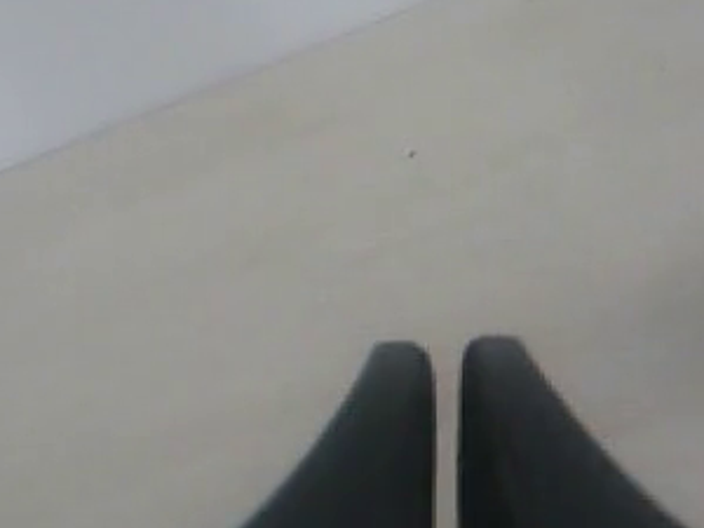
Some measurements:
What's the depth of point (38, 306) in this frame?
535 mm
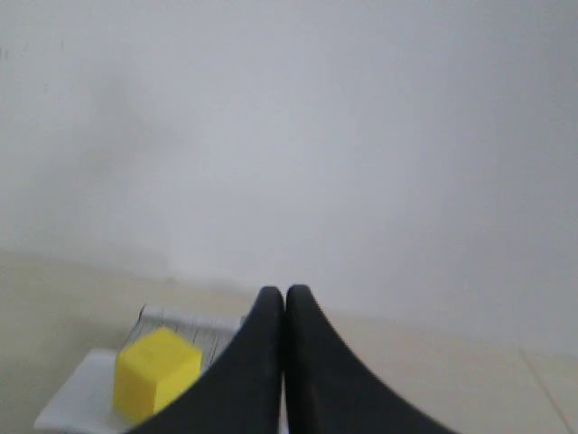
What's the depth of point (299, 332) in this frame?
92 mm
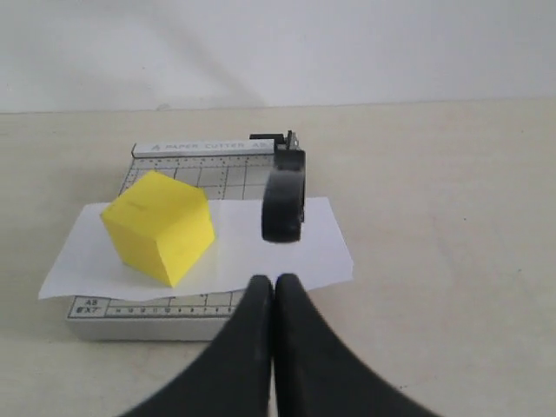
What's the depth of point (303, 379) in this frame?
70 mm
